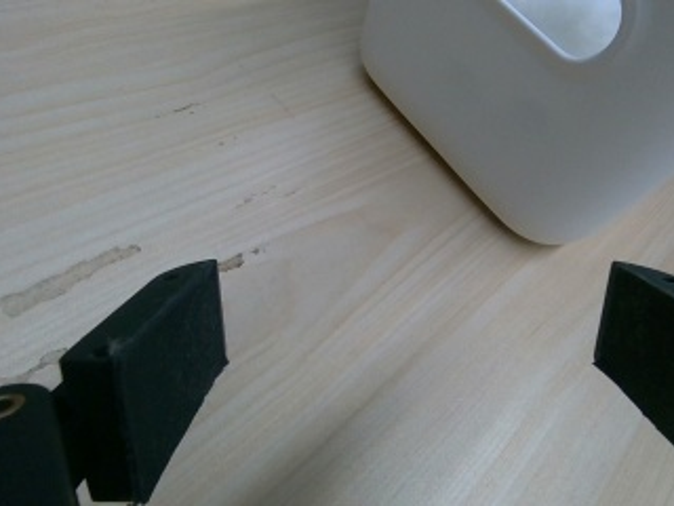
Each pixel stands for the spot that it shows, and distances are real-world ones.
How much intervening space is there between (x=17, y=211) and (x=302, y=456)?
0.134 m

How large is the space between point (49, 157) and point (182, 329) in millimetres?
147

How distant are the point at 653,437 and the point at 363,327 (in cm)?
13.5

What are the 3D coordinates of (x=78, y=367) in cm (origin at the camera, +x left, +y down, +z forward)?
(3.4, 1.5, 6.4)

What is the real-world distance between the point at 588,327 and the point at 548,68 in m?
0.120

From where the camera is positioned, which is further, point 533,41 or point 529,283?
point 529,283

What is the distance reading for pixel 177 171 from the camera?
20.0cm

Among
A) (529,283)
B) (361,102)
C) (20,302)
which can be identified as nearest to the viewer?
(20,302)

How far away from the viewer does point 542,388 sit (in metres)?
0.185

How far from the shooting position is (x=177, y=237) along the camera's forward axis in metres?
0.183

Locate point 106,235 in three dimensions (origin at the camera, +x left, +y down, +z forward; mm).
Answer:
(86, -7, 177)

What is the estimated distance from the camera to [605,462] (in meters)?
0.173

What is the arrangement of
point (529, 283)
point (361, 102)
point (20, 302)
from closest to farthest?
point (20, 302) < point (529, 283) < point (361, 102)

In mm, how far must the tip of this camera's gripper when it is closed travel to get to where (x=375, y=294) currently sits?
79

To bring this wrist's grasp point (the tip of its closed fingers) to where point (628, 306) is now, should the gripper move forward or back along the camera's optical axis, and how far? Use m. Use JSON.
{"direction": "back", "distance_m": 0.027}

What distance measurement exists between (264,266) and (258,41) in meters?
0.147

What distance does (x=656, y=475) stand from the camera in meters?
0.175

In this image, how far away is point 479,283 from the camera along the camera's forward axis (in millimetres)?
207

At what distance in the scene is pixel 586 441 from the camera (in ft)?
0.578

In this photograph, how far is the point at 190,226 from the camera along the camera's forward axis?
0.614 feet

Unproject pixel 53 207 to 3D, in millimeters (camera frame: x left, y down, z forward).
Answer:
(105, -17, 178)

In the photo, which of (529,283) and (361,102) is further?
(361,102)

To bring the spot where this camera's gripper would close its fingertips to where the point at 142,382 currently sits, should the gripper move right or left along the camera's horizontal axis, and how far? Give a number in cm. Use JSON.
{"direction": "left", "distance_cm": 4.7}

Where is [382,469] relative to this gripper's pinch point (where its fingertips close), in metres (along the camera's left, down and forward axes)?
(0.003, 0.066, 0.042)

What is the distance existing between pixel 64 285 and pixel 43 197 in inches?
1.56

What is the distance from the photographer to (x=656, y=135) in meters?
0.156

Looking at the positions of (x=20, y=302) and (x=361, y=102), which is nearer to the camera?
(x=20, y=302)
